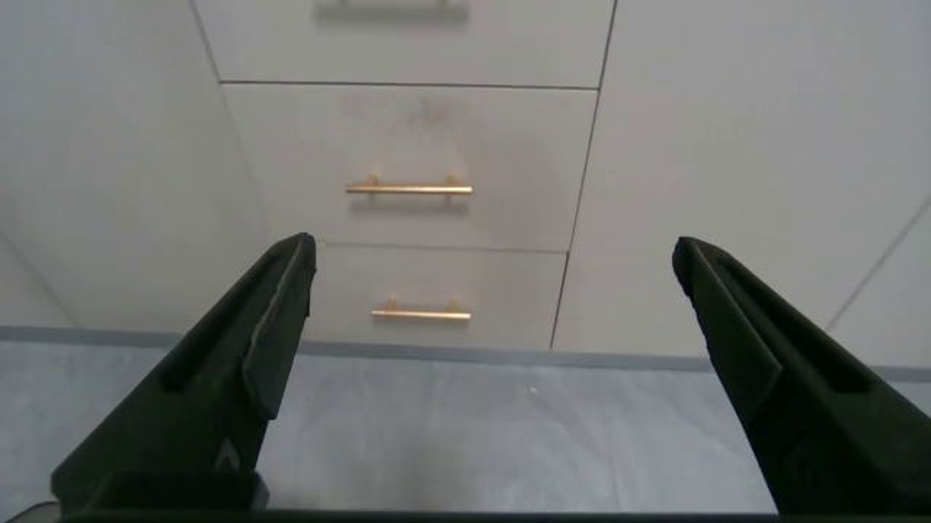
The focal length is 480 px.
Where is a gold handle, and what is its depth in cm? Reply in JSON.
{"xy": [454, 314], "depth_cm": 69.4}
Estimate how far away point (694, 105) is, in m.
0.49
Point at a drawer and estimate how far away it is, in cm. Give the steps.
Location: (325, 132)
Opposite edges: (248, 161), (583, 171)
Apparent size = √((583 - 248)² + (171 - 161)²) = 335 px
True size ≈ 39.2 cm
Distance = focal length × true size / apparent size = 480 × 39.2 / 335 = 56.2 cm
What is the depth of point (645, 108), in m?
0.49
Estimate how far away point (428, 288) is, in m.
0.68
